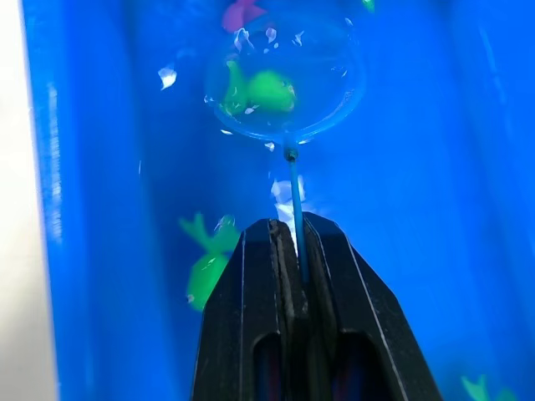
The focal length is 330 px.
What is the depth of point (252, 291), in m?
0.06
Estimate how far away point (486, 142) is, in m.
0.17
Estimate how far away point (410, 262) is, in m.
0.16
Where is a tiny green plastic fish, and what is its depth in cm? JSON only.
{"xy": [268, 91], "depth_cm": 14.4}
